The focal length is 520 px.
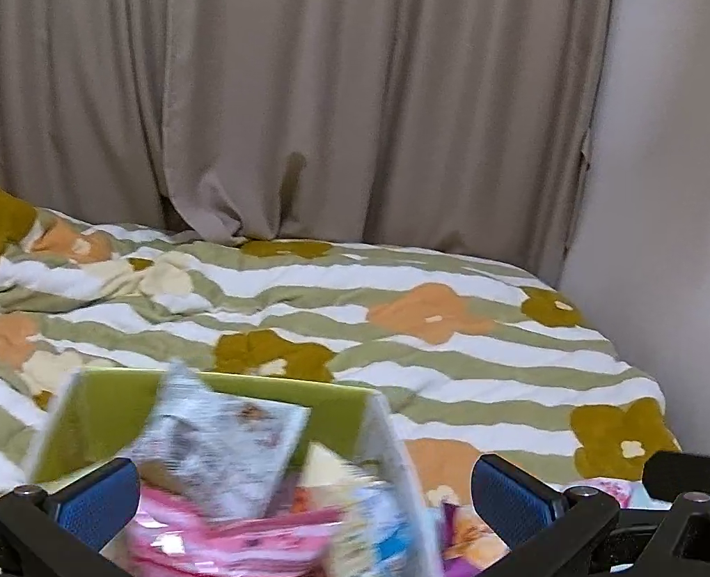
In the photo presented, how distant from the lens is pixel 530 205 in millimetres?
1561

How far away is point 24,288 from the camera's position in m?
0.917

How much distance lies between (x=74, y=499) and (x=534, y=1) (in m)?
1.567

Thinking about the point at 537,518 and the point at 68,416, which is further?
the point at 68,416

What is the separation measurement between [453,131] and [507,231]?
14.32 inches

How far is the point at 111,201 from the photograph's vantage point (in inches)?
53.28

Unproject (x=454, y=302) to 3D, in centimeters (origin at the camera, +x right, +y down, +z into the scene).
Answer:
(23.1, 3.1, 118.4)

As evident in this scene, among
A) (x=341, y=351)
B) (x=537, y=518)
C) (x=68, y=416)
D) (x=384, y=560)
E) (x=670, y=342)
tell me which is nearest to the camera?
(x=537, y=518)

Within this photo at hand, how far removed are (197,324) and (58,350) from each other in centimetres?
27.9

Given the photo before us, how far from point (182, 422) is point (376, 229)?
130.9 centimetres

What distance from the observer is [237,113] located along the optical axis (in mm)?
1250

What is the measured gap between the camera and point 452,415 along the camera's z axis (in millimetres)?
878

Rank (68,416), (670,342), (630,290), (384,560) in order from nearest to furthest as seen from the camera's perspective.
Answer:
(384,560) → (68,416) → (670,342) → (630,290)

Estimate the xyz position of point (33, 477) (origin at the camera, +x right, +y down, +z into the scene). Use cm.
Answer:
(-20.0, 11.5, 26.2)

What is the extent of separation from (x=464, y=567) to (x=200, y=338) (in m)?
0.737

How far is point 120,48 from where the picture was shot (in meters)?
1.129

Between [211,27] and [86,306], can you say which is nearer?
[86,306]

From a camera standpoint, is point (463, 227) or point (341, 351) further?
point (463, 227)

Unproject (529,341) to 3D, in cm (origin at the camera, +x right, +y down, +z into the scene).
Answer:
(39.3, 11.1, 111.2)

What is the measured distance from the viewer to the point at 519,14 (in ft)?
4.201

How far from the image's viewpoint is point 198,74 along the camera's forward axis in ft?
3.812

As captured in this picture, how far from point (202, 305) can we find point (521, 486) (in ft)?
3.268

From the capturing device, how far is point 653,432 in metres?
0.855
